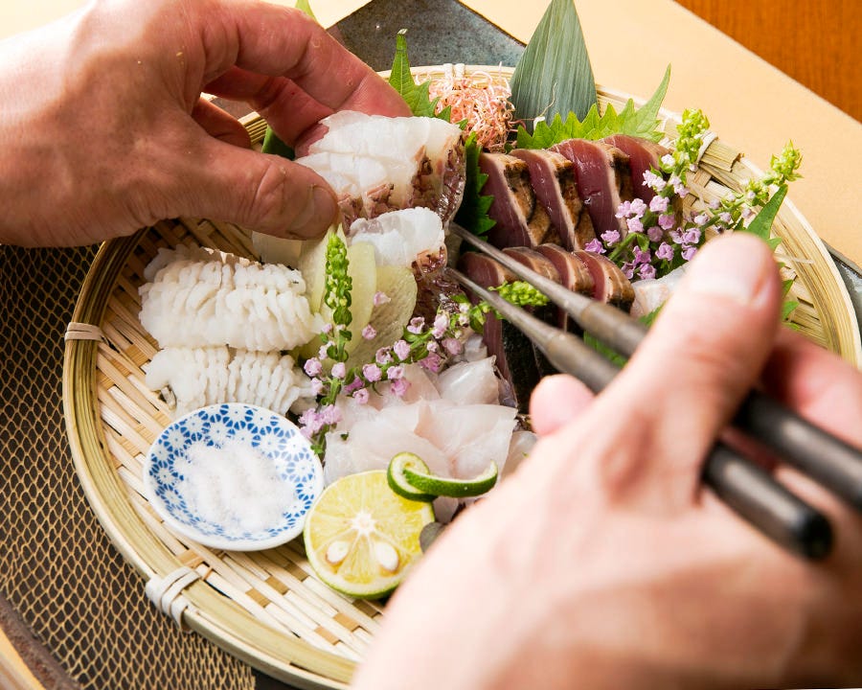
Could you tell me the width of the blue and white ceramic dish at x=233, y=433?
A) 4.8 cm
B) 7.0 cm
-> B
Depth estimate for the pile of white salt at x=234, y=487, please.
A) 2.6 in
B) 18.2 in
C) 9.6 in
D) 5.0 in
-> B
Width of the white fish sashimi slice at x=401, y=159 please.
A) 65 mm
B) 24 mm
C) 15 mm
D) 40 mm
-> D
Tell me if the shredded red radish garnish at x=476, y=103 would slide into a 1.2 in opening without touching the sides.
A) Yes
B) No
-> B
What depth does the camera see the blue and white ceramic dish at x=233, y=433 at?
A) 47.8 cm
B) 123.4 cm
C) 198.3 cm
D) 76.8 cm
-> A
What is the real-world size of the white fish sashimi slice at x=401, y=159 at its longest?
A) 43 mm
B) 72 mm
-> B
